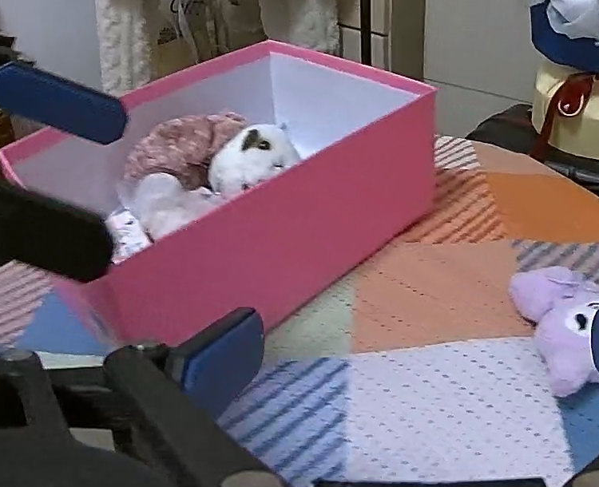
In camera coordinates, the box located at column 291, row 231 has a depth of 0.381 metres.
Between the spot at column 575, row 49 and the spot at column 281, row 303, the object deeper in the scene is the spot at column 575, row 49.
The camera is separated from the white plush located at column 251, row 156 by 0.454 metres.
Relative to the camera, the spot at column 538, row 120 is deeper than the spot at column 314, row 256 by 0.431 metres.
The distance separating the white plush located at column 251, row 156 and the box located at column 291, row 231 is roughly 0.099 metres.
